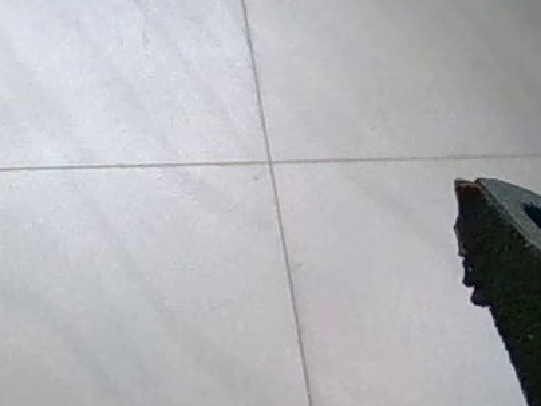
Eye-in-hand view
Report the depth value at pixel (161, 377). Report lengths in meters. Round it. 1.3 m
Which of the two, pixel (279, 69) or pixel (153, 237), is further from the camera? Pixel (279, 69)
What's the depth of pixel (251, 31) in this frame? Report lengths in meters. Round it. 1.6 m
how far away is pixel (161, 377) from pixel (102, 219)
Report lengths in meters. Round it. 0.3 m
